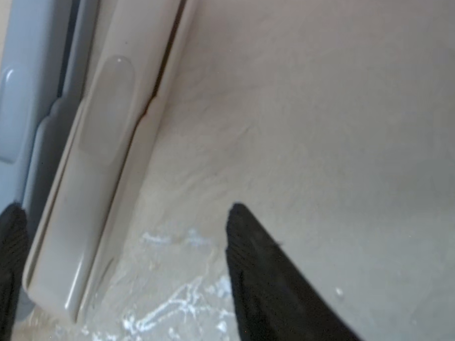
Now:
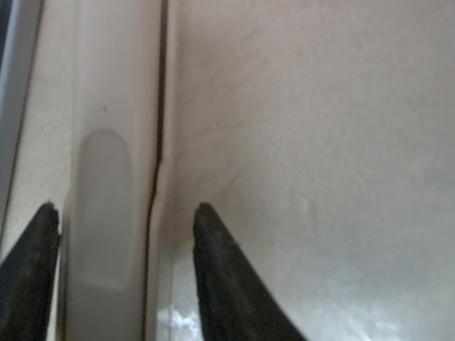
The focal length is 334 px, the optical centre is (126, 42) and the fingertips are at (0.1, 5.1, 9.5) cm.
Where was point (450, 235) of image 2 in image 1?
[418, 172]
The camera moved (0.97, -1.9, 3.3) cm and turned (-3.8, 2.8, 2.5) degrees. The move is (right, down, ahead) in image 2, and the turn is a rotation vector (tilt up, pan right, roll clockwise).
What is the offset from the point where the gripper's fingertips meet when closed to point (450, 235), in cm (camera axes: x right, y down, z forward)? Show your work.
In image 1: (418, 172)
Lens distortion: small
Corrected for the turn = (418, 172) rotated by (3.8, -2.8, -2.5) degrees = (389, 131)
Disparity in y = 131 − 235 = -104 px
Pixels from centre = 131 − 42 = 89 px
Depth = (focal length × move down − pixels from centre × move ahead) / disparity = (334 × (-1.9) − 89 × 3.3) / (-104) = (-634.6 − 293.7) / (-104) = -928.3 / (-104) = 8.9 cm
Right of the camera ≈ 8.7 cm
Down from the camera ≈ 4.8 cm
Offset = (right, down, depth) − fingertips = (8.7, 4.8, 8.9) − (0.1, 5.1, 9.5) = (8.6, -0.3, -0.6) cm
Would closing now pinch that exact spot? no
